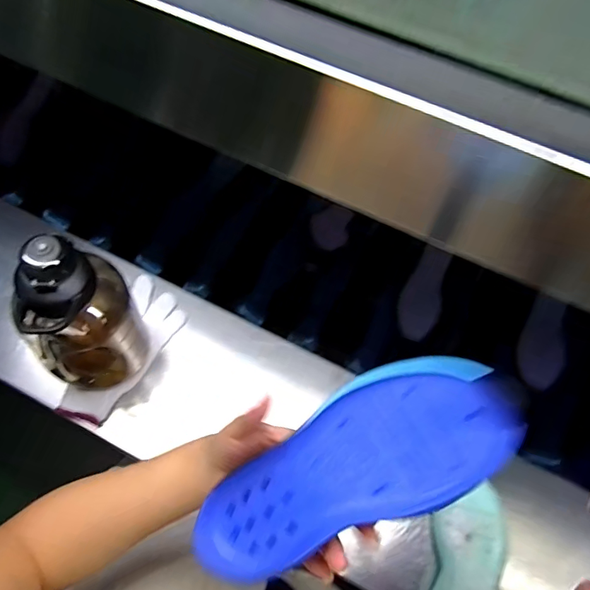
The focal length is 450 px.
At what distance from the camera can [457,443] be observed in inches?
10.12

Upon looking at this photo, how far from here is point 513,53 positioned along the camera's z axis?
30.5cm

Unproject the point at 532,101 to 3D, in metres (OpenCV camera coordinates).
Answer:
(0.136, -0.109, 0.285)

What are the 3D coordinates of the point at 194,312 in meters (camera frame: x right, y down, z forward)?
(-0.145, 0.027, 0.629)

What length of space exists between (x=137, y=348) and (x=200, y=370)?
9.1cm

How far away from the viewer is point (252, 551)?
279 millimetres

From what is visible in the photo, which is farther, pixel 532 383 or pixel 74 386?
pixel 532 383

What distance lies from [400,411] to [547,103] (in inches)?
7.81

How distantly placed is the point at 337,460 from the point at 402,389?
61 mm

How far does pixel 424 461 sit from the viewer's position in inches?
10.33

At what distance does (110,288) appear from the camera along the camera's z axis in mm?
481

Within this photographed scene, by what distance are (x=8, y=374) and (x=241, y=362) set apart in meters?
0.317

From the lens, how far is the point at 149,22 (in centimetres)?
48.2

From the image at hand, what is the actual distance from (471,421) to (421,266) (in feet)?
1.591

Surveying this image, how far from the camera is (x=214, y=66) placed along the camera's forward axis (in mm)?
514

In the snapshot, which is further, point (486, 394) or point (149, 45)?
point (149, 45)

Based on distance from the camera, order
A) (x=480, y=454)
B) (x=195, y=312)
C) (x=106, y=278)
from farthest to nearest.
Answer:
(x=195, y=312) → (x=106, y=278) → (x=480, y=454)

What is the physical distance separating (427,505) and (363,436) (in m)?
0.052

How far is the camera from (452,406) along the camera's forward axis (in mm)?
263

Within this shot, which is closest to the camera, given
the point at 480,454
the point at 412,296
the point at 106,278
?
the point at 480,454

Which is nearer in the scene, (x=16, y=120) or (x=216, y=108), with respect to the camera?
(x=216, y=108)

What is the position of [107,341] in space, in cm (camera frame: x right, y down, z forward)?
(-21.2, 5.4, 48.4)

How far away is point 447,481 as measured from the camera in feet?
0.829
